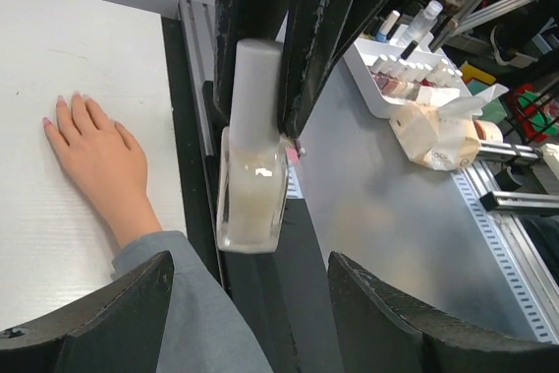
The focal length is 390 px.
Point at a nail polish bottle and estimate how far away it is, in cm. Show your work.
Location: (251, 196)
Opposite edges: (248, 253), (262, 40)
Size in pixels = sqrt((262 - 248)^2 + (253 - 40)^2) = 213 px
Physical size ≈ 6.8 cm
Depth = focal length * physical size / size in pixels = 390 * 6.8 / 213 = 12.5 cm
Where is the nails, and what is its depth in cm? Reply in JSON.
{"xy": [60, 101], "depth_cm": 44.5}
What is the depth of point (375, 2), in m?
0.124
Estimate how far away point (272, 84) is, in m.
0.110
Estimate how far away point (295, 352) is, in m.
0.399
